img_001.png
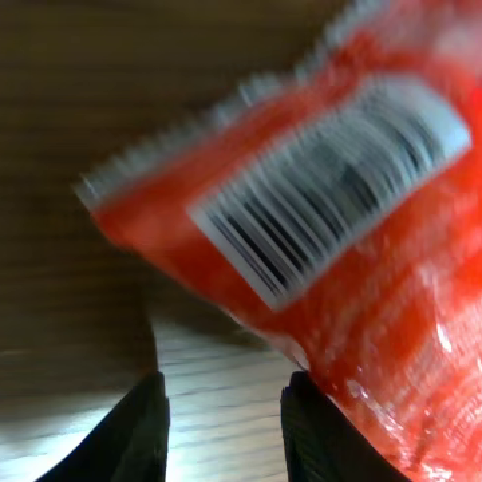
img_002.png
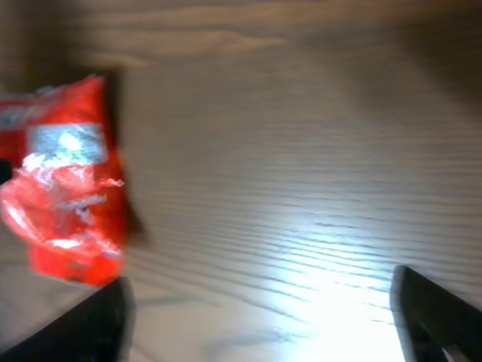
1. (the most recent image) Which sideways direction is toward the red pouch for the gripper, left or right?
left
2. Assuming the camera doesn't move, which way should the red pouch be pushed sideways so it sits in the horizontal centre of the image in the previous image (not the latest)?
left
